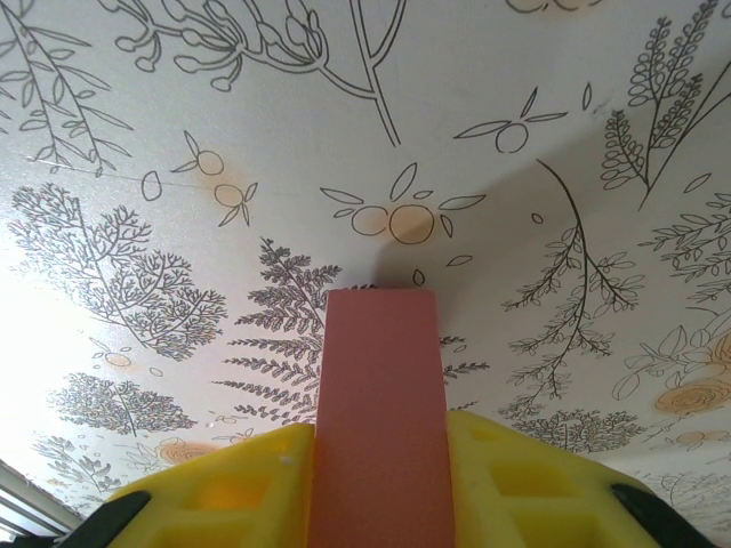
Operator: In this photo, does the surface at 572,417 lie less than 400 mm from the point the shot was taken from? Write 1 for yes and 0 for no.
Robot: 1
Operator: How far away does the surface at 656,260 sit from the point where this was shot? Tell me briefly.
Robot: Looks like 115 mm.
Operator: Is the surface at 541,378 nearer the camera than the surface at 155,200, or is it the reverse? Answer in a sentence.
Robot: The surface at 155,200 is closest.
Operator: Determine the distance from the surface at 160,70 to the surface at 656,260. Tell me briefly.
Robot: Around 123 mm, point to point.
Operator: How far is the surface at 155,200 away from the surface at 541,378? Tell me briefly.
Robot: Around 139 mm, point to point.
